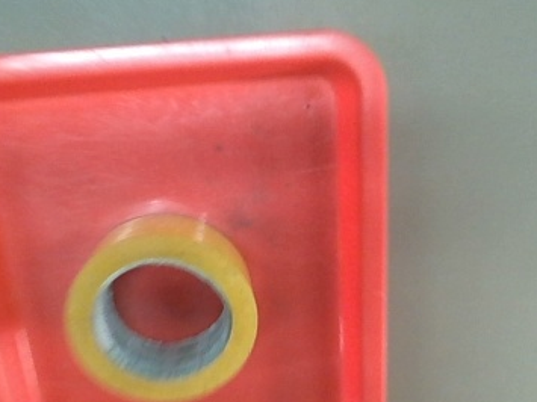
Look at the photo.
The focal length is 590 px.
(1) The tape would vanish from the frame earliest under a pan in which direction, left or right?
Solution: right
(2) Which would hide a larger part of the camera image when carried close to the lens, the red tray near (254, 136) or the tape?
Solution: the red tray
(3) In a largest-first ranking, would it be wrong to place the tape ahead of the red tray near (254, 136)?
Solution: yes
